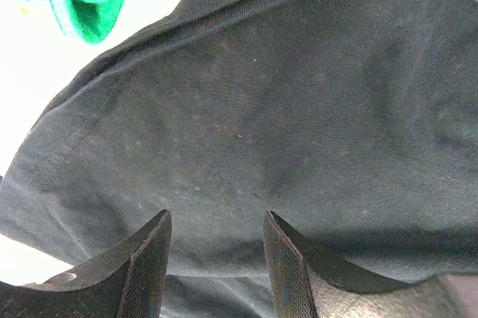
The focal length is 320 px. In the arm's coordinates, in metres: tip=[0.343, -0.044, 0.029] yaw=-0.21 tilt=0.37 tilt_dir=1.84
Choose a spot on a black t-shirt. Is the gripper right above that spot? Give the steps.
Black t-shirt: at (287, 122)
Where the gripper would land: (222, 197)
Offset right in the image ~ 0.028 m
Offset up in the image ~ 0.044 m
Image right, in the arm's axes = (cos(yaw), sin(yaw)) = (cos(-0.21), sin(-0.21)) = (0.978, -0.208)
Image up, in the arm's axes = (-sin(yaw), cos(yaw)) = (0.208, 0.978)
Move = offset right * image right + offset up * image up = 0.028 * (0.978, -0.208) + 0.044 * (0.208, 0.978) = (0.037, 0.037) m
Target = tip + move = (0.343, -0.044) + (0.037, 0.037) = (0.380, -0.007) m
Distance to move = sqrt(0.037**2 + 0.037**2) = 0.052 m
Lined up (within 0.02 m)? 0.052 >= 0.02, so no
